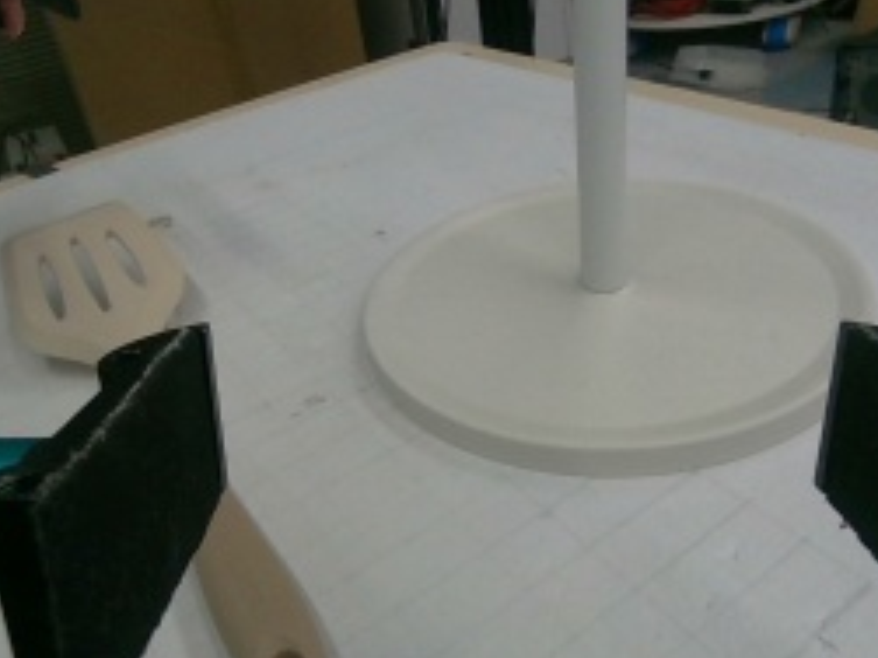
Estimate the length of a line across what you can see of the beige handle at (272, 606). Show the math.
Real size ≈ 2.4 cm
Endpoints: (222, 632), (304, 591)
Size in the image = √((304 - 222)² + (632 - 591)²) = 92 px
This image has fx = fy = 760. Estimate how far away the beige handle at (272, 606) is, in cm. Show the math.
Depth = focal length · real size / size in the image = 760 · 2.4 / 92 = 19.8 cm
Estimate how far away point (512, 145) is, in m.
0.51
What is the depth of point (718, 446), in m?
0.24
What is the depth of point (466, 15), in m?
1.56
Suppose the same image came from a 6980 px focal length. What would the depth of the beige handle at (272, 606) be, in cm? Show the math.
Depth = focal length · real size / size in the image = 6980 · 2.4 / 92 = 182.1 cm
